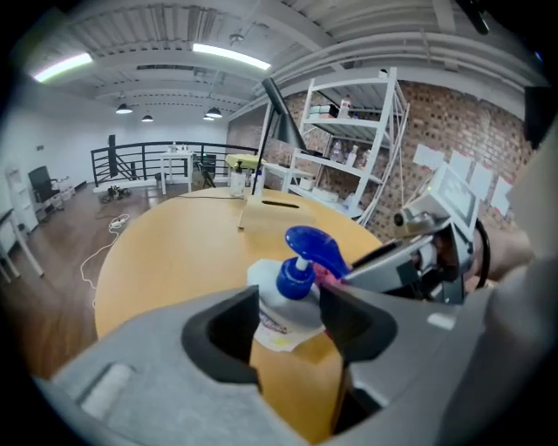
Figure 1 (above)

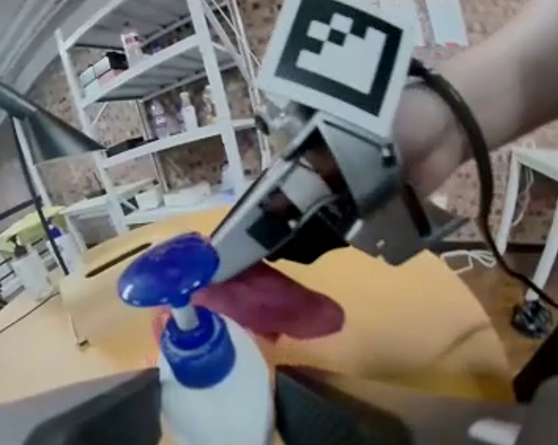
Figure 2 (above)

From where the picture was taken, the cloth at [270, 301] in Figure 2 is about 163 millimetres away.
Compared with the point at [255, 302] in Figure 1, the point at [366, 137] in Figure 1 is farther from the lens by 1106 millimetres.
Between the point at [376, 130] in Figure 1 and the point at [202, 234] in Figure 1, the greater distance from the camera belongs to the point at [376, 130] in Figure 1.
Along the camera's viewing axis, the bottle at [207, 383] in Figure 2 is 73 millimetres out.
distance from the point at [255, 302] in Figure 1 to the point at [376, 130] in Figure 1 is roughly 1354 millimetres
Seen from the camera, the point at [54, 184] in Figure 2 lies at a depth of 2148 millimetres.
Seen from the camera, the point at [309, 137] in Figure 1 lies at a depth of 2025 millimetres.
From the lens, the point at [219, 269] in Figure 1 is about 262 millimetres away.
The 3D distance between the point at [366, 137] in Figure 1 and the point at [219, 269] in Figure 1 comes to 1748 millimetres.
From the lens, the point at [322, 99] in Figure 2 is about 102 millimetres away.
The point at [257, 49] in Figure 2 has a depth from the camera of 1363 millimetres.
